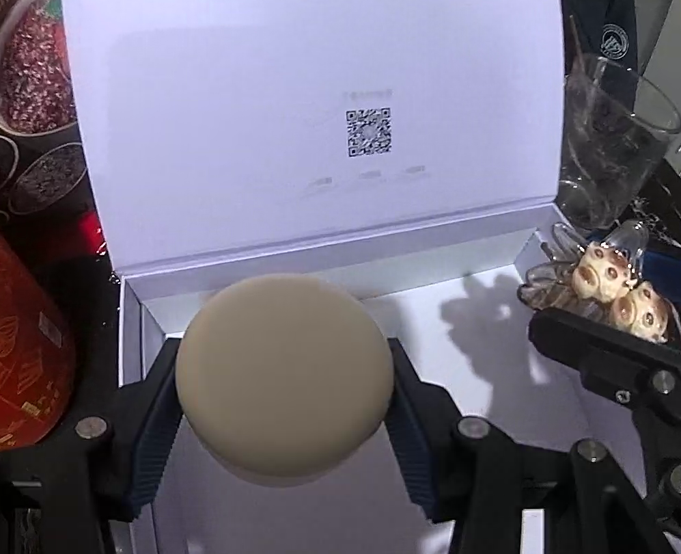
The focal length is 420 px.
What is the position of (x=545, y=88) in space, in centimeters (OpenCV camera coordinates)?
(10.5, -8.8, 17.5)

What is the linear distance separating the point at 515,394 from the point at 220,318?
174mm

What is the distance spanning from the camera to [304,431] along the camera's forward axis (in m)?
0.086

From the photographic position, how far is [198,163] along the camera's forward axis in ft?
0.483

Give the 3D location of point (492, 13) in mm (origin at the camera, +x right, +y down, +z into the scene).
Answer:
(72, -113, 150)

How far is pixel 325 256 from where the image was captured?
0.607 feet

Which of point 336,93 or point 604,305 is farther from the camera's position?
point 336,93

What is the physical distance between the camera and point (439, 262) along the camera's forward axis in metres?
0.220

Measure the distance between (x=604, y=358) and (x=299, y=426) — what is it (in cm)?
8.5

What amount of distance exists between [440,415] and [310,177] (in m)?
0.108

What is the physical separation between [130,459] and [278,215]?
11.7 centimetres

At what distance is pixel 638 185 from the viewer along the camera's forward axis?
0.234 meters

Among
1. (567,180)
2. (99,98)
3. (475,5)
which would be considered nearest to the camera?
(99,98)

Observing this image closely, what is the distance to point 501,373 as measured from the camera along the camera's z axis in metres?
0.212

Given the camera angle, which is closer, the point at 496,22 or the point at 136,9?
the point at 136,9

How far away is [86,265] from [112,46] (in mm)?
153

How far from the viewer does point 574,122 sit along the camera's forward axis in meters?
0.225

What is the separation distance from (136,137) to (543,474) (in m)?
0.162

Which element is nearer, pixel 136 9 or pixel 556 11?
pixel 136 9

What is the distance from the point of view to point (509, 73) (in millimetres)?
166

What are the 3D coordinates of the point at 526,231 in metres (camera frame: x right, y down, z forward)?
(0.108, -0.024, 0.224)

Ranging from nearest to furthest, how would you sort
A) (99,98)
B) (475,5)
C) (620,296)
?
(620,296)
(99,98)
(475,5)

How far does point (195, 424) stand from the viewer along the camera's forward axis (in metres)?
0.085
